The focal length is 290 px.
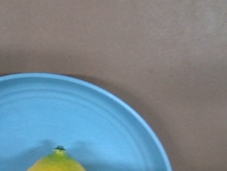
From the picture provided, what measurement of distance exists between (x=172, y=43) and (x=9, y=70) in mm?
121

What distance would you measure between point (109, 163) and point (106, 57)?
79mm

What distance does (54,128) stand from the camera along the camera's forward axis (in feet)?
0.689

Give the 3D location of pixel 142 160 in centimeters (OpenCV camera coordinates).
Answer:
(2.2, 5.5, 21.3)

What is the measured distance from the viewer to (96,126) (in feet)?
0.690

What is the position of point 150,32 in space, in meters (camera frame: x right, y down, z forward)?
(0.026, -0.037, 0.215)

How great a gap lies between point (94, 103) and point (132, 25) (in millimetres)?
62

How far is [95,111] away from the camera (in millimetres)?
206

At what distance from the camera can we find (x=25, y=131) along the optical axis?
209mm

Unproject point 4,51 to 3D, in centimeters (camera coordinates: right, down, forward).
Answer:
(-7.9, -2.5, 20.8)

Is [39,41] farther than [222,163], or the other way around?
[222,163]

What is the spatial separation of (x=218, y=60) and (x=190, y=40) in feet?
0.087

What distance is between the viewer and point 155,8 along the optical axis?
0.213 meters

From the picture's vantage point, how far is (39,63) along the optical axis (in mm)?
211

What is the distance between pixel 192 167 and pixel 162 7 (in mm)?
125

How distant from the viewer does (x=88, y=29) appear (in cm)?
21.1

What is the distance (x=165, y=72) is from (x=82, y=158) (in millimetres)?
90

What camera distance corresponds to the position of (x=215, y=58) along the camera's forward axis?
22.2 centimetres

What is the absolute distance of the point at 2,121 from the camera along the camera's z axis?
20.5cm

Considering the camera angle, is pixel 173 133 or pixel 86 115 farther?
pixel 173 133
